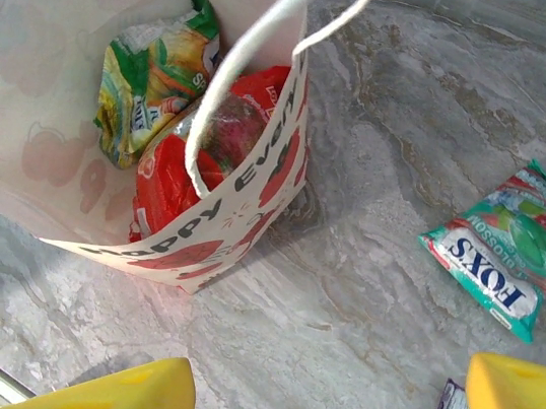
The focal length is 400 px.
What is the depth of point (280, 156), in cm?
22.7
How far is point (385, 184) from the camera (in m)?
0.421
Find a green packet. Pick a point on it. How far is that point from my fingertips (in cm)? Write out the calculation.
Where the fingertips would meet: at (330, 374), depth ≈ 9.3 cm
Green packet: at (153, 72), depth ≈ 30.2 cm
Forward = object depth − fingertip depth = 30.2 − 9.3 = 20.9 cm
Right of the fingertips ≈ -13.4 cm
Down from the fingertips ≈ -15.2 cm
Straight-line distance = √(forward² + right² + down²) = √(20.9² + (-13.4)² + (-15.2)²) = 29.1 cm
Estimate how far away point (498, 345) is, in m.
0.375
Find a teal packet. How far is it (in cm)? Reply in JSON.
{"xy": [528, 247], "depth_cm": 36.0}
